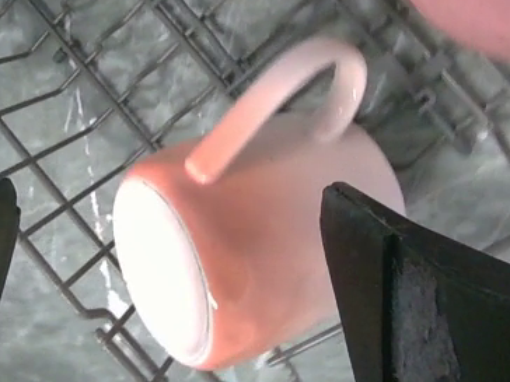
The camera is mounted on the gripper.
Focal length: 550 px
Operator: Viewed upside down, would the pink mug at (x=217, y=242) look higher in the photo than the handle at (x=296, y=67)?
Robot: Yes.
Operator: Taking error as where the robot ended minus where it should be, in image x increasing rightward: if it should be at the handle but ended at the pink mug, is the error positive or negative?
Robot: Negative.
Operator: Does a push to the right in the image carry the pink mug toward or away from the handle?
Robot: Toward.
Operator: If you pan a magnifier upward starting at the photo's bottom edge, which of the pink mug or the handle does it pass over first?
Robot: The pink mug.
